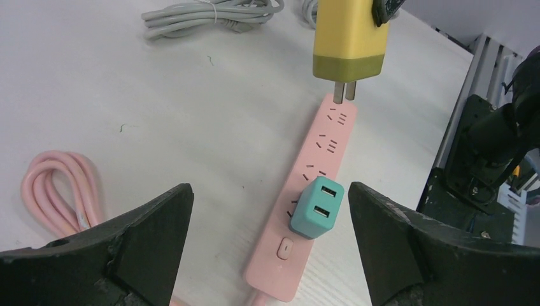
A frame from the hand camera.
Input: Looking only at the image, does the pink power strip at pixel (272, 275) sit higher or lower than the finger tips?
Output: Lower.
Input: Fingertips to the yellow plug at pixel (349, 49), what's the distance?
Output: Around 8.2 centimetres.
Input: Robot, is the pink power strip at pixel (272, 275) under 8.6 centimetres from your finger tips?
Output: Nope.
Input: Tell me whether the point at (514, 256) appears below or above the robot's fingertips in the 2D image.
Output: Below.
